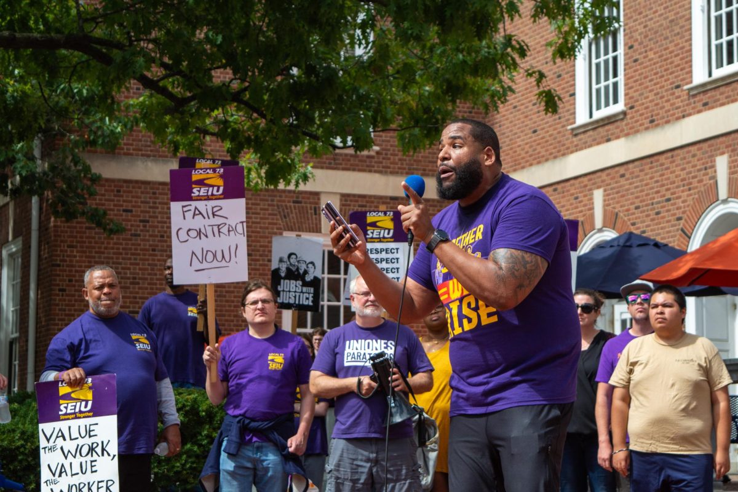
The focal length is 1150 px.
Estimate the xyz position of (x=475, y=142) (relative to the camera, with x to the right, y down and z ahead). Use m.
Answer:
(0.39, -0.38, 4.20)

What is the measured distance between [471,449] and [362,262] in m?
0.78

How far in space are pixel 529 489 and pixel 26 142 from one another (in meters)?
10.5

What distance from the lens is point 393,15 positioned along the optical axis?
10.3 metres

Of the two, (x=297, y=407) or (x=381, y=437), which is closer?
(x=381, y=437)

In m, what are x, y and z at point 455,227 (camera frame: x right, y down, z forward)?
(0.33, -0.07, 4.39)

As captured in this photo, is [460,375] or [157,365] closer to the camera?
[460,375]

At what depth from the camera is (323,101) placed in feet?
36.7

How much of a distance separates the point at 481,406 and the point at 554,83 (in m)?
16.5

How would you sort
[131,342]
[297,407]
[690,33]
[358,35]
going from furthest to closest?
[690,33]
[358,35]
[297,407]
[131,342]

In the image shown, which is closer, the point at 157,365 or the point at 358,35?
the point at 157,365

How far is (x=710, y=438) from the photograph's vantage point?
24.9ft

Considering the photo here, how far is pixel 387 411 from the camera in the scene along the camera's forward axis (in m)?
7.66

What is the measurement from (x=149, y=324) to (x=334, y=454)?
144 inches

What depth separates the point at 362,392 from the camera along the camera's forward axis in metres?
7.63

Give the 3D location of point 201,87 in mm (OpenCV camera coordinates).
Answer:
(-1627, -1544, 11148)

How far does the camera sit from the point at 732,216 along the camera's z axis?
1605 centimetres

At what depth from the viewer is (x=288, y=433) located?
8.20m

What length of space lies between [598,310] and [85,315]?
166 inches

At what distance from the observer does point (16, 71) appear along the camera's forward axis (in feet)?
43.3

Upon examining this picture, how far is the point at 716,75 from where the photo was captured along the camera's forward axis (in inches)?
640

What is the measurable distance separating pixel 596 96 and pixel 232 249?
11810 millimetres

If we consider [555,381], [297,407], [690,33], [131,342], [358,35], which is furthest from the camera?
[690,33]
